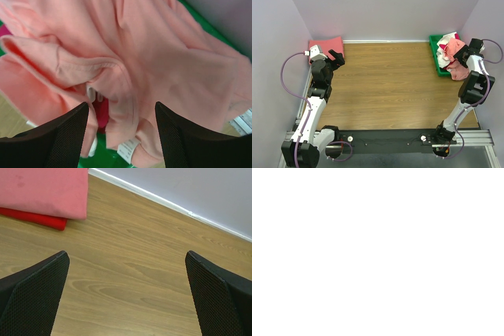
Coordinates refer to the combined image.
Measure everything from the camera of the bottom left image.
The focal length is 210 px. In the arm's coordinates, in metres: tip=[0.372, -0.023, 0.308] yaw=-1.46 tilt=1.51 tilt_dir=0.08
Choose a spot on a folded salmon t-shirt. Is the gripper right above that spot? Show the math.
Folded salmon t-shirt: pixel (22, 174)
Spot straight below the gripper: (59, 327)
Gap right in the image ≈ -0.139 m
Gap up in the image ≈ 0.268 m
Image right, in the arm's axes = (cos(yaw), sin(yaw)) = (cos(-1.46), sin(-1.46)) = (0.111, -0.994)
Image up, in the arm's axes = (-sin(yaw), cos(yaw)) = (0.994, 0.111)
Move = gap right × image right + gap up × image up = -0.139 × (0.111, -0.994) + 0.268 × (0.994, 0.111) = (0.251, 0.168) m
Goal = tip + move = (0.372, -0.023) + (0.251, 0.168) = (0.623, 0.145) m
Distance to move = √(0.251² + 0.168²) = 0.302 m
Lined up (within 0.02 m)? 0.302 ≥ 0.02, so no
